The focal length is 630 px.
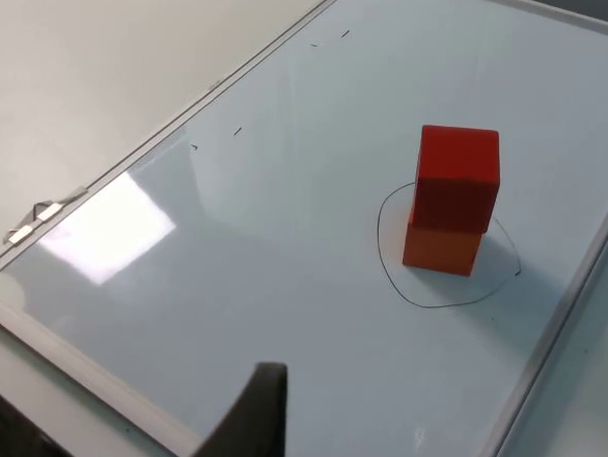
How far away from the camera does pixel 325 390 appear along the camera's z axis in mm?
411

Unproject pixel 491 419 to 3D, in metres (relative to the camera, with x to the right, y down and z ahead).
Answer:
(0.116, 0.119, 0.392)

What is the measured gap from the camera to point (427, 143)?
1.348 feet

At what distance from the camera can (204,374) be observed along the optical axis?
42.4 centimetres

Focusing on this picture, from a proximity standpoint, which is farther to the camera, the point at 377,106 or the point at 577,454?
the point at 377,106

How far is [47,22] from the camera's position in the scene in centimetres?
74.5

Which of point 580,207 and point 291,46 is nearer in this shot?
point 580,207

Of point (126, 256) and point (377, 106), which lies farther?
point (377, 106)

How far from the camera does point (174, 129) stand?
59.6 cm

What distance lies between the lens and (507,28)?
672mm

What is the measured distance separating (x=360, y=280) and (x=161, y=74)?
338mm

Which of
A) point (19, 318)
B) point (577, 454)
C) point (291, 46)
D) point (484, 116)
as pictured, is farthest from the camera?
point (291, 46)

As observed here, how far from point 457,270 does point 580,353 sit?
97mm

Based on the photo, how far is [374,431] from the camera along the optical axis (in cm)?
39.1

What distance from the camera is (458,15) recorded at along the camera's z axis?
2.283 ft

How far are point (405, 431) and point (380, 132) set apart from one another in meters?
0.281

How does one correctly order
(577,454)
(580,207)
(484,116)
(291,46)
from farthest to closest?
1. (291,46)
2. (484,116)
3. (580,207)
4. (577,454)

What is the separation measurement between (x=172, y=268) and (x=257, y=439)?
0.410 m

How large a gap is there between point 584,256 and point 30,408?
0.403 m

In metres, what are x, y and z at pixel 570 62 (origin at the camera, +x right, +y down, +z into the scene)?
(0.261, -0.163, 0.626)

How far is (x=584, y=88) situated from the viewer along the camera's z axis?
0.598m

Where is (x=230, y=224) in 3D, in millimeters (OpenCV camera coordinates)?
(-59, -3, 511)

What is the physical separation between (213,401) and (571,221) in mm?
302
